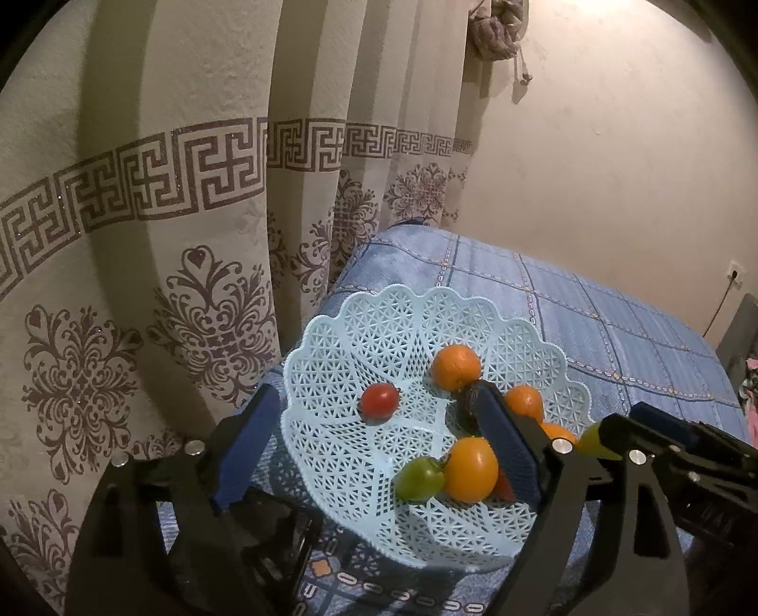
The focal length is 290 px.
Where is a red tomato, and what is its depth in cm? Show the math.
Pixel: (380, 401)
Edge pixels: (360, 400), (399, 400)
Apparent size = 399 - 360 = 39 px
True size ≈ 2.7 cm
Depth = focal length · true size / apparent size = 290 · 2.7 / 39 = 20.1 cm
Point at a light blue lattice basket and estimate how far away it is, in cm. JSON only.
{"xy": [391, 334], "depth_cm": 24.1}
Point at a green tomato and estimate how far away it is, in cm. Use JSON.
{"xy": [419, 480], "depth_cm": 14.4}
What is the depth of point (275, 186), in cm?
24.3
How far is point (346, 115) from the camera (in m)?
0.220
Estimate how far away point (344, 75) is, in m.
0.193
